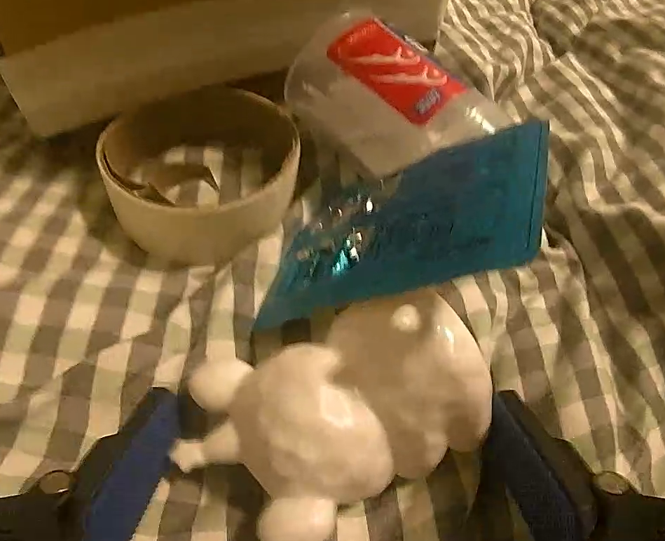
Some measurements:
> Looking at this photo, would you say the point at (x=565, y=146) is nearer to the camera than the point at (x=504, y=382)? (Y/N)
N
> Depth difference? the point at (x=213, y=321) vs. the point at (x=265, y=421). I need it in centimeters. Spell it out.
Four centimetres
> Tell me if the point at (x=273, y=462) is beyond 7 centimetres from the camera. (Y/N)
Y
